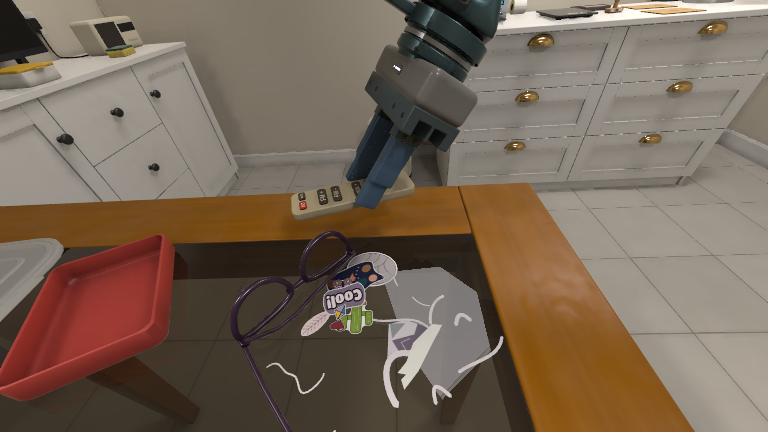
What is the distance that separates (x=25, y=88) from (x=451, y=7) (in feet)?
4.31

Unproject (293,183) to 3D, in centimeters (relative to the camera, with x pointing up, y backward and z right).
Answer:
(21.0, -184.2, -58.5)

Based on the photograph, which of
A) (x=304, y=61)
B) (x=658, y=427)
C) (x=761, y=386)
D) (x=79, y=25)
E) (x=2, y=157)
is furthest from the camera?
(x=304, y=61)

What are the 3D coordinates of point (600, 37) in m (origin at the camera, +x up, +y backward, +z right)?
(0.695, -1.110, 0.843)

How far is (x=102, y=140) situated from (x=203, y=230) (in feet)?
3.57

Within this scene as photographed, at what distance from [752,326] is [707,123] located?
3.002 feet

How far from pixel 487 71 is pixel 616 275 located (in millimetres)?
987

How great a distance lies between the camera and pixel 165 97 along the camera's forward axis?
132.9 centimetres

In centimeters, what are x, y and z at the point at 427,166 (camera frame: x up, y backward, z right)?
(32.8, -189.0, 28.9)

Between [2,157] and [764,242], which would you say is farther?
[764,242]

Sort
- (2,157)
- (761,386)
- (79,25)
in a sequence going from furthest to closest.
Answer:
(79,25) → (761,386) → (2,157)

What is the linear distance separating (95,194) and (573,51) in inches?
74.05

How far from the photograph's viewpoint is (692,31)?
1.09 m

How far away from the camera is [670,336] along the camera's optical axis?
0.95 m

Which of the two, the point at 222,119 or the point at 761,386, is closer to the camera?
the point at 761,386

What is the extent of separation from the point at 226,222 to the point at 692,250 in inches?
68.77

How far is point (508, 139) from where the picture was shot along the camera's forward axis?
4.552ft

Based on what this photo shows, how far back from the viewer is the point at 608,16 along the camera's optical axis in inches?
44.68

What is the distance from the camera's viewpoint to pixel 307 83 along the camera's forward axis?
1.68 metres

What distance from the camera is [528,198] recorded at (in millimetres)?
354

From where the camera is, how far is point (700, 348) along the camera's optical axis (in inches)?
36.07

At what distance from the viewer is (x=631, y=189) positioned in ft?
5.12

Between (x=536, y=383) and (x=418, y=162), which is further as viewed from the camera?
(x=418, y=162)
